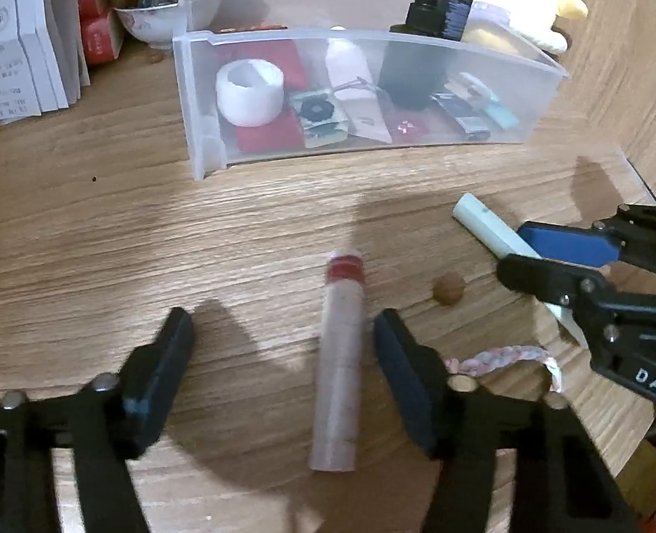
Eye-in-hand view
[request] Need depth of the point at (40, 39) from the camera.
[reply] 5.0 inches
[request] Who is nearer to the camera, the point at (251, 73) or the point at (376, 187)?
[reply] the point at (251, 73)
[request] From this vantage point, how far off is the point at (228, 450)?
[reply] 4.0 inches
